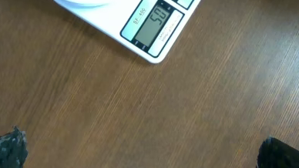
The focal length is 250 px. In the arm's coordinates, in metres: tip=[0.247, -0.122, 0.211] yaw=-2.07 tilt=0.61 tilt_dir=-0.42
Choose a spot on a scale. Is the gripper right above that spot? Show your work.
Scale: pixel (161, 17)
Spot straight below the gripper: (154, 115)
Error right in the picture ≈ 0.009 m
Error up in the picture ≈ 0.121 m
Picture right, in the arm's axes = (cos(yaw), sin(yaw)) = (cos(-2.07), sin(-2.07)) = (-0.479, -0.878)
Picture up, in the arm's axes = (-sin(yaw), cos(yaw)) = (0.878, -0.479)
Move = error right * picture right + error up * picture up = 0.009 * (-0.479, -0.878) + 0.121 * (0.878, -0.479) = (0.102, -0.066) m
Target = tip + move = (0.247, -0.122) + (0.102, -0.066) = (0.349, -0.188) m
Distance to move = sqrt(0.102^2 + (-0.066)^2) = 0.121 m
Lined up (within 0.02 m)? 0.121 >= 0.02, so no
